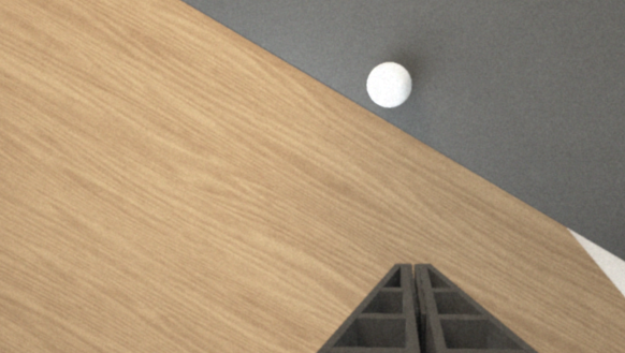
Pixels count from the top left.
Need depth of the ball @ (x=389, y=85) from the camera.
Measured from the camera, the ball @ (x=389, y=85) is 430 millimetres away.
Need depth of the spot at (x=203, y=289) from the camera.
Measured from the camera, the spot at (x=203, y=289) is 1447 millimetres away.
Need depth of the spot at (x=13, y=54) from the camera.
Measured from the camera, the spot at (x=13, y=54) is 1366 millimetres away.
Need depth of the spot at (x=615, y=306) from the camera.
Measured from the camera, the spot at (x=615, y=306) is 1246 millimetres away.
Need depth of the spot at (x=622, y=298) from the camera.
Measured from the camera, the spot at (x=622, y=298) is 1238 millimetres away.
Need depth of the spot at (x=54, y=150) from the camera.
Measured from the camera, the spot at (x=54, y=150) is 1418 millimetres away.
